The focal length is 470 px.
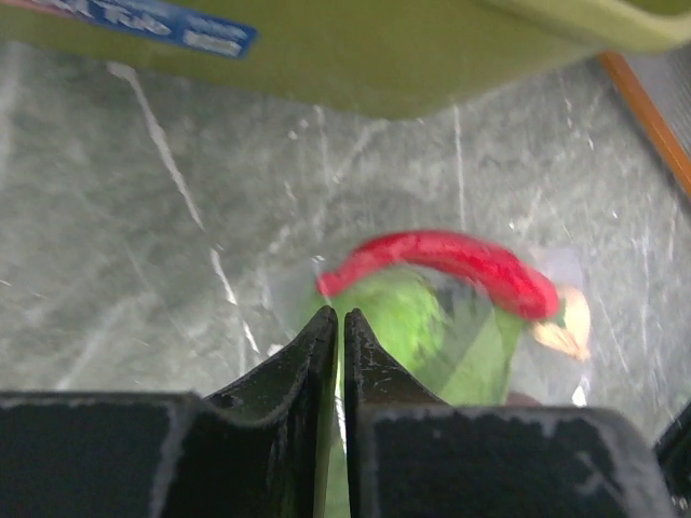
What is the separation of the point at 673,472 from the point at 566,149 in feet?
1.015

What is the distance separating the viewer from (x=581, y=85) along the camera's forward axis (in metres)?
0.399

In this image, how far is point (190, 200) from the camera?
0.782ft

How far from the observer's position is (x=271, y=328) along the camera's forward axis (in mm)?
254

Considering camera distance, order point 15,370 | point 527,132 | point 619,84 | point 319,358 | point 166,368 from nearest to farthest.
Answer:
1. point 319,358
2. point 15,370
3. point 166,368
4. point 527,132
5. point 619,84

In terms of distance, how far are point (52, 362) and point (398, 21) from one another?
0.199 metres

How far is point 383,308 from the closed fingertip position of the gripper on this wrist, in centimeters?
6.0

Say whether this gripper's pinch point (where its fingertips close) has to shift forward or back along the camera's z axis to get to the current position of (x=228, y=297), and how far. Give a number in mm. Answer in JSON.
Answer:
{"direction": "forward", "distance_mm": 95}

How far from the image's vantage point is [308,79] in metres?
0.219

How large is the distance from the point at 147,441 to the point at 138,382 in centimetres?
21.2

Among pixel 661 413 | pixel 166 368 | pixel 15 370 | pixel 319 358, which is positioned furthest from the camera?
pixel 661 413

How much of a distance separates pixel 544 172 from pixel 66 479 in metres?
0.390

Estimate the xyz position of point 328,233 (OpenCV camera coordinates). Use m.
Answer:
(-0.010, -0.015, 0.274)

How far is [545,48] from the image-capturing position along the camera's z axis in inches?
6.63

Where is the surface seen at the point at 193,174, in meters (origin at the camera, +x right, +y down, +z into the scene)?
(-0.077, -0.043, 0.240)

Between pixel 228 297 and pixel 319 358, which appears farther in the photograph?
pixel 228 297

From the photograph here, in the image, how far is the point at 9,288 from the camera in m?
0.201

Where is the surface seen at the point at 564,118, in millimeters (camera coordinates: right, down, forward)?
(184, -118, 384)

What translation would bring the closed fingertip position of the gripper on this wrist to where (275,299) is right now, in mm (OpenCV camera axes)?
(-36, 4, 107)

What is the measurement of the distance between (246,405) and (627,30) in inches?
6.22

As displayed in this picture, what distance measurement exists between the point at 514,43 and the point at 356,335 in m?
0.125

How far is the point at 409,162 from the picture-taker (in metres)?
0.305

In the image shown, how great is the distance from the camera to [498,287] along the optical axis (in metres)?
0.251

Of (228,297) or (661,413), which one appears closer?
(228,297)

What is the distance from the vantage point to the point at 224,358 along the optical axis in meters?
0.241

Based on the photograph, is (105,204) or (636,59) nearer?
(105,204)

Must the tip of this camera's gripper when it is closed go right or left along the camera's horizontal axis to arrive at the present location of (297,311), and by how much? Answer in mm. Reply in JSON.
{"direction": "left", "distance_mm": 25}
